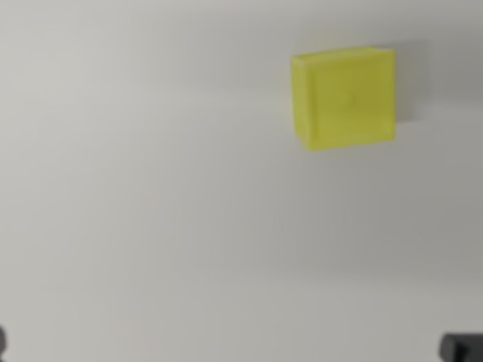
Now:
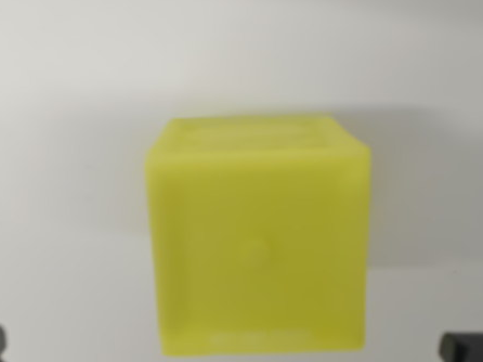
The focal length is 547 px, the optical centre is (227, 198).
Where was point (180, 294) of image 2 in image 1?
[315, 119]
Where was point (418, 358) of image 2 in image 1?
[420, 169]
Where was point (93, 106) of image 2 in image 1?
[254, 50]
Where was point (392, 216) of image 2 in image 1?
[402, 93]
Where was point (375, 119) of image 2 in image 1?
[390, 45]
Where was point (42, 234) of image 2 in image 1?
[229, 118]
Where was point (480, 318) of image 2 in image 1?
[450, 144]
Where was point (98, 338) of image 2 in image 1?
[256, 173]
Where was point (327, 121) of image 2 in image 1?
[368, 46]
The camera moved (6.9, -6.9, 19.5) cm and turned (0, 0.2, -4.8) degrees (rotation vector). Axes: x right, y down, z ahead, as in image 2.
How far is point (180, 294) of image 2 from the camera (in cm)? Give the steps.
Same point in image 1: (315, 119)
Lens distortion: small
With the camera's turn undone = (315, 119) rotated by (0, -0.2, 4.8) degrees = (319, 127)
Shift in y = 127 - 294 = -167 px
Pixels from centre = 127 - 198 = -71 px
Depth = (focal length · move down - pixels from centre · move ahead) / shift = (547 · (-6.9) - (-71) · 19.5) / (-167) = (-3774.3 - (-1384.5)) / (-167) = -2389.8 / (-167) = 14.3 cm
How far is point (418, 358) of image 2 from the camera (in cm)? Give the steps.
Same point in image 1: (420, 169)
Lens distortion: small
With the camera's turn undone = (420, 169) rotated by (0, -0.2, 4.8) degrees = (420, 185)
Shift in y = 185 - 358 = -173 px
Pixels from centre = 185 - 198 = -13 px
Depth = (focal length · move down - pixels from centre · move ahead) / shift = (547 · (-6.9) - (-13) · 19.5) / (-173) = (-3774.3 - (-253.5)) / (-173) = -3520.8 / (-173) = 20.4 cm
